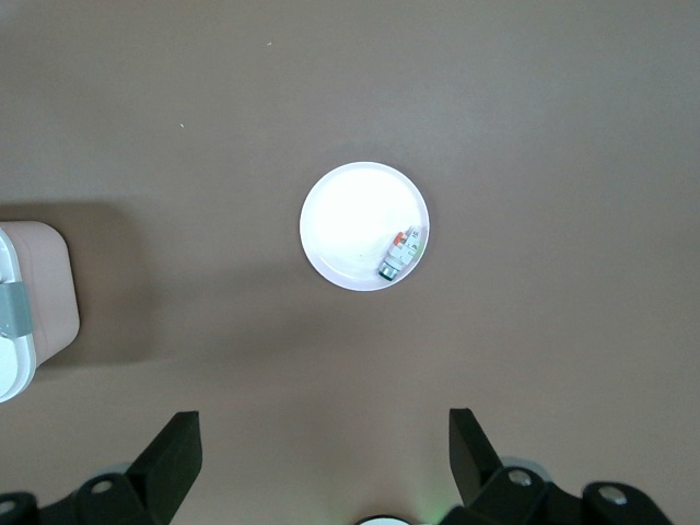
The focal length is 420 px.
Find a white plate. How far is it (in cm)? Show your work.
Pixel: (363, 202)
Edges: (319, 181), (409, 272)
Size in pixels = √((409 - 319)² + (272 - 181)²) = 128 px
Real size ≈ 18.2 cm
Distance from the camera = focal length · real size / size in pixels = 420 · 18.2 / 128 = 59.7 cm
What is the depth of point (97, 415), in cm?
68.0
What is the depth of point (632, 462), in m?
0.678
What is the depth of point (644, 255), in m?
0.622
